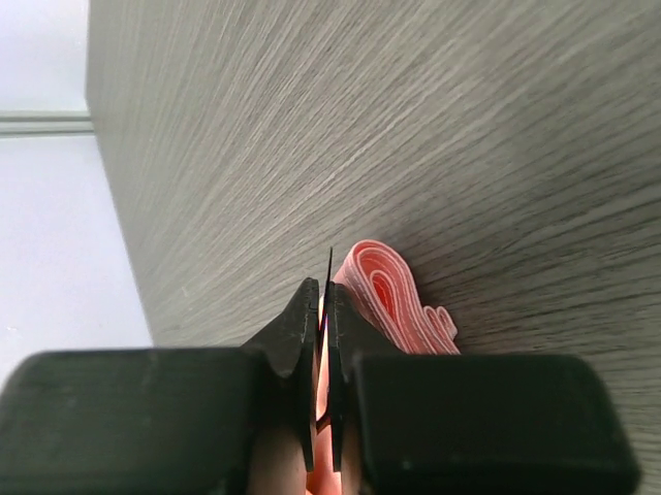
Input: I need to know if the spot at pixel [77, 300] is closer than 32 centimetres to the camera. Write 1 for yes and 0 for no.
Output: 0
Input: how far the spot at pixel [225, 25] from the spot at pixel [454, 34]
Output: About 15.2 centimetres.
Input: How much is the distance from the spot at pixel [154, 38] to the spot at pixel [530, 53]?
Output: About 30.5 centimetres.
